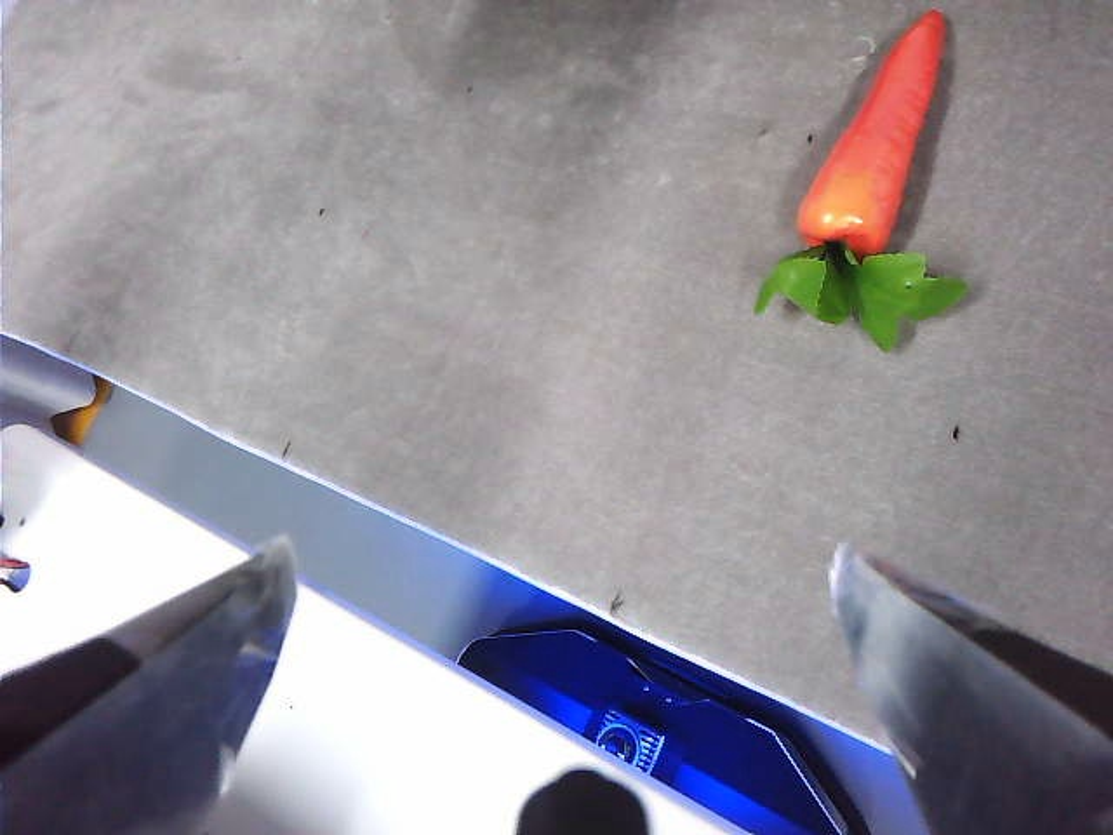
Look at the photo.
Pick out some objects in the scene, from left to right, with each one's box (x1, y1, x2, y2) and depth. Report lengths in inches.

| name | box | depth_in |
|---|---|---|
| orange toy carrot | [755, 10, 967, 351] | 13.3 |
| orange object | [796, 10, 946, 257] | 13.4 |

